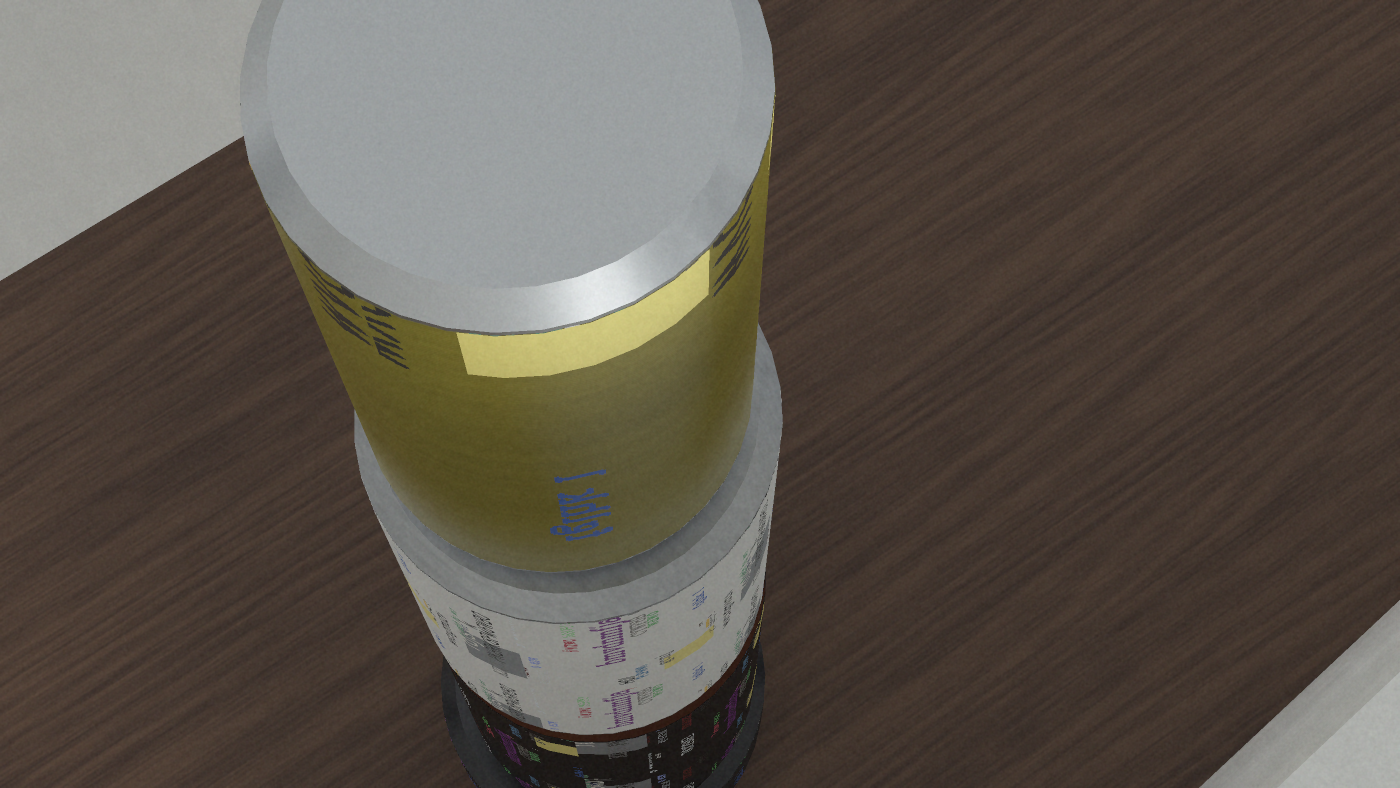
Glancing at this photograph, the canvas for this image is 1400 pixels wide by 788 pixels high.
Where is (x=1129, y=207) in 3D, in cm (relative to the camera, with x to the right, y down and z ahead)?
(12.7, -5.5, 68.7)

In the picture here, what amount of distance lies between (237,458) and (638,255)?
16.01 inches

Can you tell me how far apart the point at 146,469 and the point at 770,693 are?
7.40 inches

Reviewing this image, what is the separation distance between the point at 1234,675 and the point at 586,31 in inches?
16.17

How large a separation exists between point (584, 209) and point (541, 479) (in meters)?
0.067

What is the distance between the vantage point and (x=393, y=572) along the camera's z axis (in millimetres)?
651

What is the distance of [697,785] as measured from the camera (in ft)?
1.958

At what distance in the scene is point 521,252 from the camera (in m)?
0.275

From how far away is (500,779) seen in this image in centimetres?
59.7

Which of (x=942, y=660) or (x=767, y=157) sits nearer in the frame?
(x=767, y=157)

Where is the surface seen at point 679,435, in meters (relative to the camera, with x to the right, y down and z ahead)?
(-0.003, 0.006, 0.338)

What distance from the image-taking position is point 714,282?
0.964ft

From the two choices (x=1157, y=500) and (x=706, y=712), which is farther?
(x=1157, y=500)

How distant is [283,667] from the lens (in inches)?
25.27

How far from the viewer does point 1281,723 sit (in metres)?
0.538

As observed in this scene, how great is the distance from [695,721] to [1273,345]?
0.819 ft

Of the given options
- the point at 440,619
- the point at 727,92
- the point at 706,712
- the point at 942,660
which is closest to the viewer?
the point at 727,92

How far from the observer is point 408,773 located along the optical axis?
0.633 m

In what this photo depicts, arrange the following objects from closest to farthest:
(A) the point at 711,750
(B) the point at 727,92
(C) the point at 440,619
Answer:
(B) the point at 727,92 < (C) the point at 440,619 < (A) the point at 711,750

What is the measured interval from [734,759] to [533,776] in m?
0.064

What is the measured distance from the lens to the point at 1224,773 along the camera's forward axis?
21.94 inches

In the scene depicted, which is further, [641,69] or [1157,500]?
[1157,500]

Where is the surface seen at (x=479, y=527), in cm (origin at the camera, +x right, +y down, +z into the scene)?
(-3.4, 2.1, 36.4)
